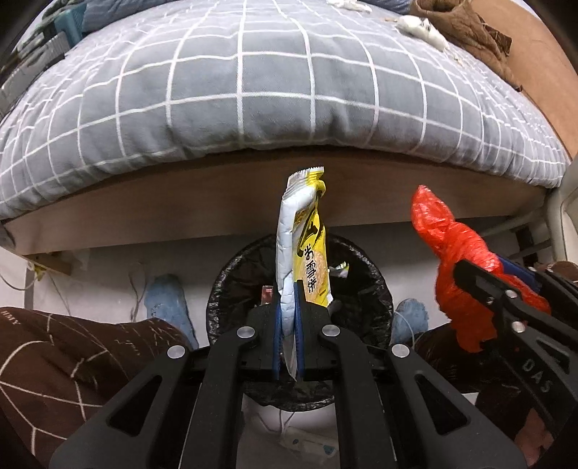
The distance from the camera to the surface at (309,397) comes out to 10 in.
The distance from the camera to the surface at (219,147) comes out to 6 in.
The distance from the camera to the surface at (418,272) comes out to 23 in.
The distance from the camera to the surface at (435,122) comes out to 5 in.
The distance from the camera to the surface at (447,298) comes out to 5 in.
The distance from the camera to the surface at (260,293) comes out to 18 in.
